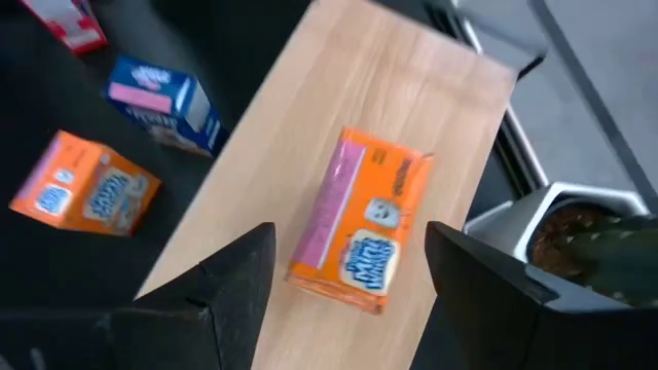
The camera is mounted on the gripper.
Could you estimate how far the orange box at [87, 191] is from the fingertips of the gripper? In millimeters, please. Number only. 273
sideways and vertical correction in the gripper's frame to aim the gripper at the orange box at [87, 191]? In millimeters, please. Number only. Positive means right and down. [-213, 50]
